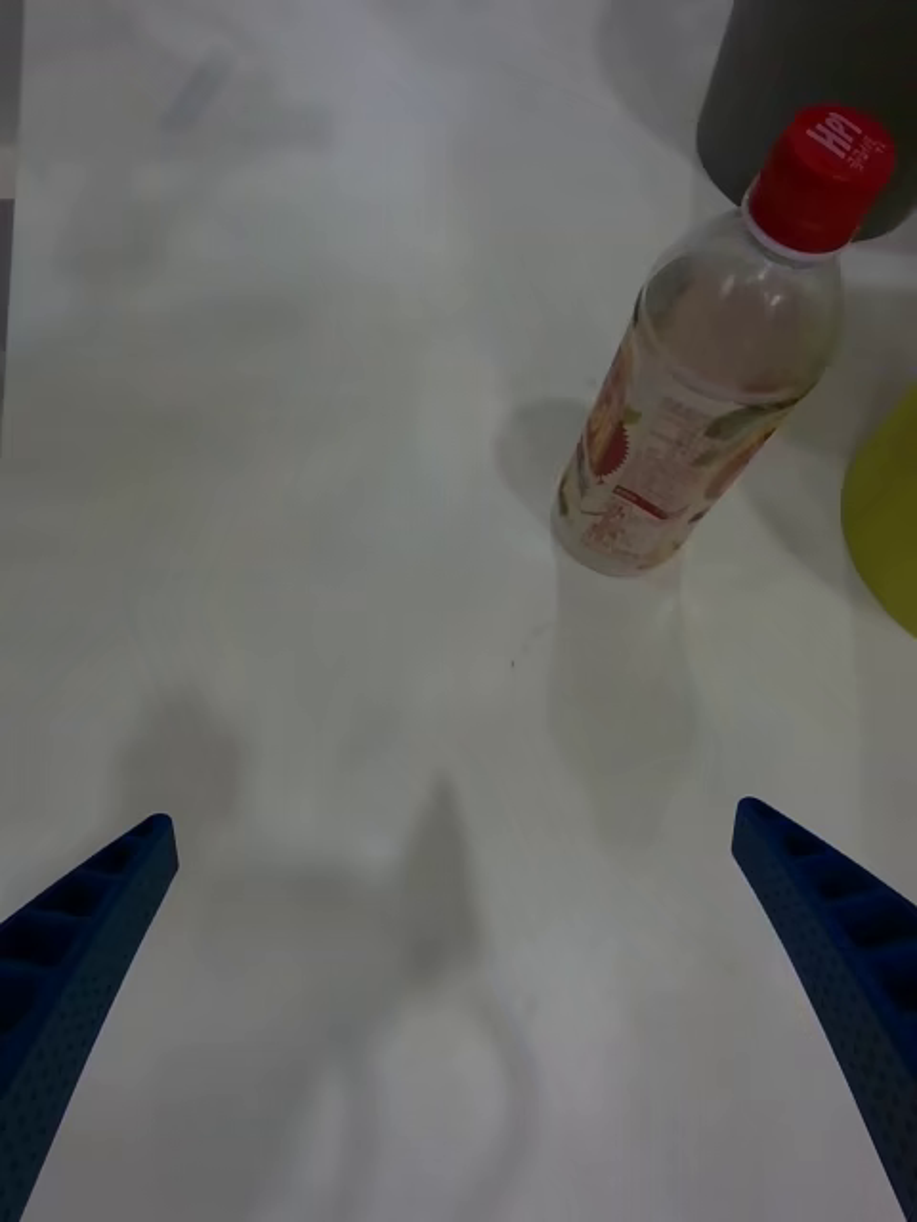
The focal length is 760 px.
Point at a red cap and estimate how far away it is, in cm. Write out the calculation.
Pixel: (822, 176)
Edge pixels: (774, 149), (868, 208)
Size in the image = sqrt((868 - 774)**2 + (208 - 149)**2) = 111 px
Real size ~ 3.0 cm
Depth = focal length * real size / size in the image = 760 * 3.0 / 111 = 20.5 cm
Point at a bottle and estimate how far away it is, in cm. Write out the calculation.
Pixel: (730, 329)
Edge pixels: (638, 296), (812, 383)
Size in the image = sqrt((812 - 638)**2 + (383 - 296)**2) = 195 px
Real size ~ 6.4 cm
Depth = focal length * real size / size in the image = 760 * 6.4 / 195 = 24.9 cm
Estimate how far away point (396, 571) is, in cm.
36.2
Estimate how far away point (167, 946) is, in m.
0.293
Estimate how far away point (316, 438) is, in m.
0.385
